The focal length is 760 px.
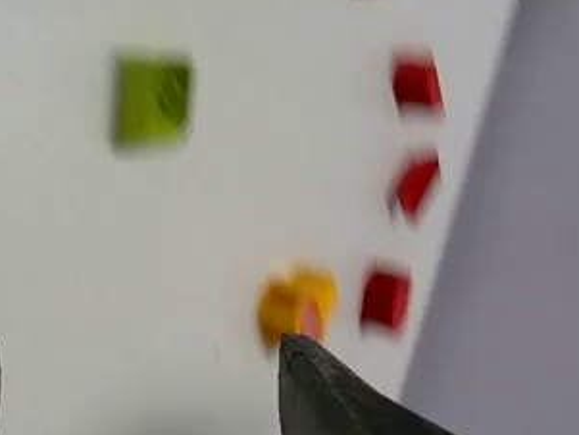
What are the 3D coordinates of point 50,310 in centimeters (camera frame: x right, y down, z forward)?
(-11.6, 4.5, 35.4)

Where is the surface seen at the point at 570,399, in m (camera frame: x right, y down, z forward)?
(0.299, 0.197, 0.859)

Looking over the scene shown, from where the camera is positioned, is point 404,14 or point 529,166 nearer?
point 404,14

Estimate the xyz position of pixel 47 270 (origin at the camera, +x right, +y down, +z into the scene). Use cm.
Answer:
(-11.5, 2.5, 34.6)

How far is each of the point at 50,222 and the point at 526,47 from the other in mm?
765

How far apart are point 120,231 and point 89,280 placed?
31 mm

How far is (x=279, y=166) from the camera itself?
1.711 feet

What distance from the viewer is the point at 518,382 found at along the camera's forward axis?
88.2cm

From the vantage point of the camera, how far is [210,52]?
42.6 centimetres

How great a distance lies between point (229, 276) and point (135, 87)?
6.82 inches

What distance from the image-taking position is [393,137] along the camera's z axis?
687 mm

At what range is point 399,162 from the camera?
71.4cm

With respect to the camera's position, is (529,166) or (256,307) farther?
(529,166)

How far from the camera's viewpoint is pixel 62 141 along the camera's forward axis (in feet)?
1.111

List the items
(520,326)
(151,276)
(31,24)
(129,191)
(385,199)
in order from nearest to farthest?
(31,24) → (129,191) → (151,276) → (385,199) → (520,326)

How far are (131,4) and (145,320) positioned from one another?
17.2 cm

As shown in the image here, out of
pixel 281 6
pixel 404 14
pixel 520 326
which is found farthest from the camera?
pixel 520 326

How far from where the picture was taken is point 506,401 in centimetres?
88.1

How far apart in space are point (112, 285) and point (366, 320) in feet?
1.209

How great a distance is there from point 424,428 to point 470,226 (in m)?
0.866

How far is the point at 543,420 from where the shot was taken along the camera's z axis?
0.864 meters

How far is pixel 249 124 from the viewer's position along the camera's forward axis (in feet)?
1.564

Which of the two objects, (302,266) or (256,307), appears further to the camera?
(302,266)
